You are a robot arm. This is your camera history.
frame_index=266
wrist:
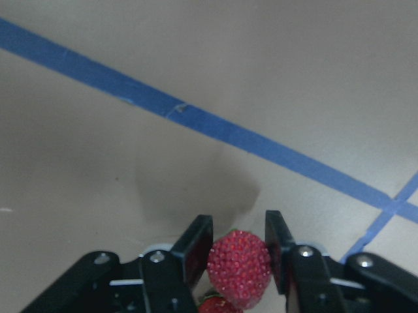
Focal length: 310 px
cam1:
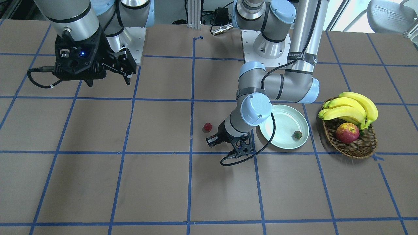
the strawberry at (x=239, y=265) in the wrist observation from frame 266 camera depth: 13 centimeters
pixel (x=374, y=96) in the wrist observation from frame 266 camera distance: 13 centimeters
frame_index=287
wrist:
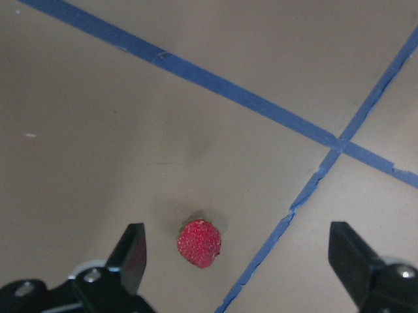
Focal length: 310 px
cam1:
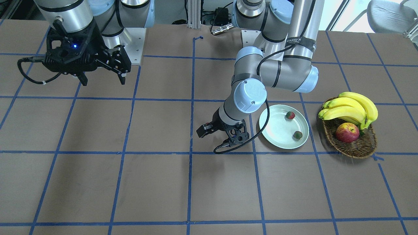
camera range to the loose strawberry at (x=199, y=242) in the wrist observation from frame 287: 21 centimeters
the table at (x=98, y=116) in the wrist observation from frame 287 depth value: 18 centimeters
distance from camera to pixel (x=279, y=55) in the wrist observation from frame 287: 18 centimeters
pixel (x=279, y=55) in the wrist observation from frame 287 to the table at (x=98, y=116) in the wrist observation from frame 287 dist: 11 centimeters
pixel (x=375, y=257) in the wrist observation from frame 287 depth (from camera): 11 centimeters
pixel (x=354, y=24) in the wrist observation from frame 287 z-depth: 18 centimeters
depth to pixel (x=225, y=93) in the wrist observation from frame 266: 12 centimeters
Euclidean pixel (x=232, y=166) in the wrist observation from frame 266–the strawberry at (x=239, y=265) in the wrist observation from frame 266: 4 centimeters
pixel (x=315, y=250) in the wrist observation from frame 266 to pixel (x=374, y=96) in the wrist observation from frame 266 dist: 7 centimeters
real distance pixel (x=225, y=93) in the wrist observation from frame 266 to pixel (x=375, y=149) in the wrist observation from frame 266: 8 centimeters
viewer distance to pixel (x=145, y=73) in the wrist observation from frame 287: 17 centimeters
